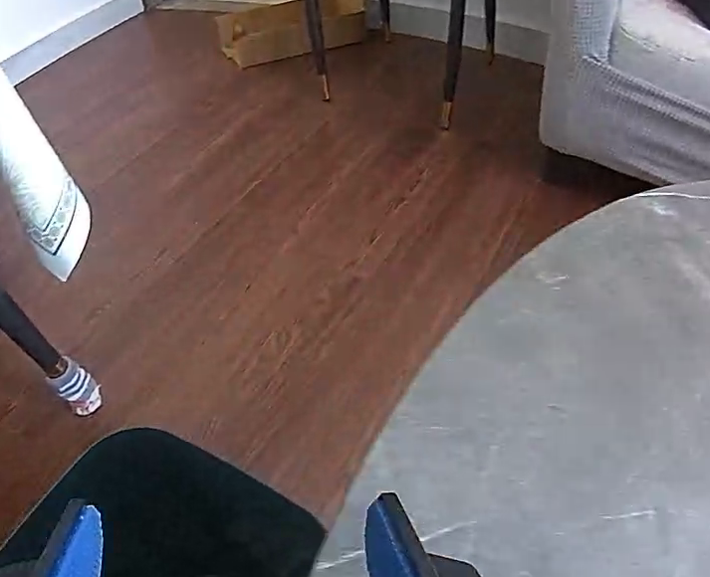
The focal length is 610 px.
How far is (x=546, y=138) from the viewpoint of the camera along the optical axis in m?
1.040

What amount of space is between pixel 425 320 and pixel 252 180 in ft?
1.558

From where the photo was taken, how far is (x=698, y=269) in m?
0.216

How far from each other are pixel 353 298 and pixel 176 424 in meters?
0.325

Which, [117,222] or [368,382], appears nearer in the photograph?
[368,382]

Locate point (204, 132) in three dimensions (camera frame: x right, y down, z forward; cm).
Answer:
(-32.4, -35.2, 130.6)

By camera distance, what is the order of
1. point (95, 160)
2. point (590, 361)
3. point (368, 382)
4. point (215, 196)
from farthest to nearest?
1. point (95, 160)
2. point (215, 196)
3. point (368, 382)
4. point (590, 361)

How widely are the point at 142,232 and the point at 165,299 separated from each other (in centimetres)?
19.5

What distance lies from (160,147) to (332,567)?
4.158 feet

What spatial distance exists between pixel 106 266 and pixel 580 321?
0.951 m

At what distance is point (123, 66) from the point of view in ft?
5.405

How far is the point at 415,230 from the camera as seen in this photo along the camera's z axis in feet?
3.419

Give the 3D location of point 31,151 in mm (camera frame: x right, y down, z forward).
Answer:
(-276, -127, 472)

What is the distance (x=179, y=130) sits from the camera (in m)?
1.321

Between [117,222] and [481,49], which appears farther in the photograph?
[481,49]

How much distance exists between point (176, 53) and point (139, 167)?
647 mm

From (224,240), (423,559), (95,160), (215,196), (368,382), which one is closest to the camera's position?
(423,559)

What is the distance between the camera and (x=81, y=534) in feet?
0.313

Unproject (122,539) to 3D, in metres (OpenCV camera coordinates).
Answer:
(-0.205, 0.228, 0.491)

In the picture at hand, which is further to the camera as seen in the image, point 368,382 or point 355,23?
point 355,23

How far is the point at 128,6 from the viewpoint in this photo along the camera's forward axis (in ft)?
6.476

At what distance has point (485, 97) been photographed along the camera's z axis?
4.556ft

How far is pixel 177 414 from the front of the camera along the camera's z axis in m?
0.780
